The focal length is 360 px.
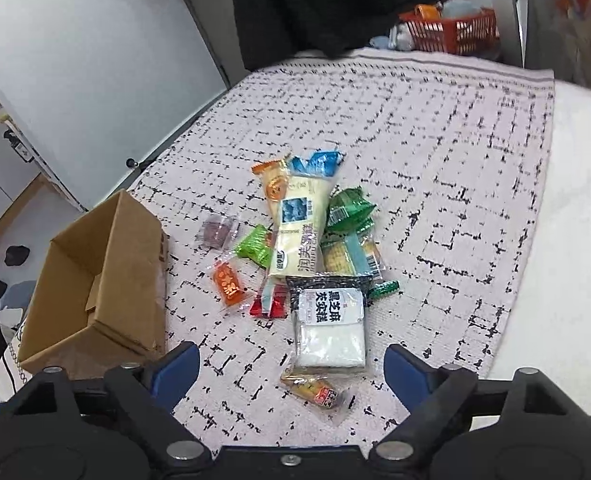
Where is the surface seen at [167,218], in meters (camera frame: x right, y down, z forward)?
(-0.186, -0.034, 0.498)

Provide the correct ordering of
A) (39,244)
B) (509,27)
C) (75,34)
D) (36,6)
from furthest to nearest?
(39,244) > (75,34) > (36,6) > (509,27)

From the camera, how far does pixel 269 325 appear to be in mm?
320

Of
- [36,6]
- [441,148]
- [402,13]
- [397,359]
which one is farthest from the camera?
[36,6]

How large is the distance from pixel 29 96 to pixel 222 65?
3.119 feet

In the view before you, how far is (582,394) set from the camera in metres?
0.185

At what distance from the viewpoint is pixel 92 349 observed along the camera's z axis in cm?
28.1

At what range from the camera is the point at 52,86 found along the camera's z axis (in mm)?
1077

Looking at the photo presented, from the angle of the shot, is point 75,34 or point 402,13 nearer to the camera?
point 402,13

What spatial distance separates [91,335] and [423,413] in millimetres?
292

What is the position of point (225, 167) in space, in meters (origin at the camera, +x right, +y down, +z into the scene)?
(-0.105, -0.110, 0.523)

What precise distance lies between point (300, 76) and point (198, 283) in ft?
1.470

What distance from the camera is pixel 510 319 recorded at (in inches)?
9.74

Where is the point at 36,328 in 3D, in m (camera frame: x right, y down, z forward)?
(-0.307, 0.100, 0.331)

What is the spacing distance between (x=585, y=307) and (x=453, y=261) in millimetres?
133

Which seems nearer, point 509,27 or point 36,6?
point 509,27

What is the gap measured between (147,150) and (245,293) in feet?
4.648

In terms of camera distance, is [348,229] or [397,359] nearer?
[397,359]

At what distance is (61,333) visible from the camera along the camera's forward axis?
1.206 feet

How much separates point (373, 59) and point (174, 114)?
124.9 centimetres

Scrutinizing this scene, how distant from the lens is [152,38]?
1.329 metres

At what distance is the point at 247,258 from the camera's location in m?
0.390

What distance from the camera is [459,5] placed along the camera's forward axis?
554 mm
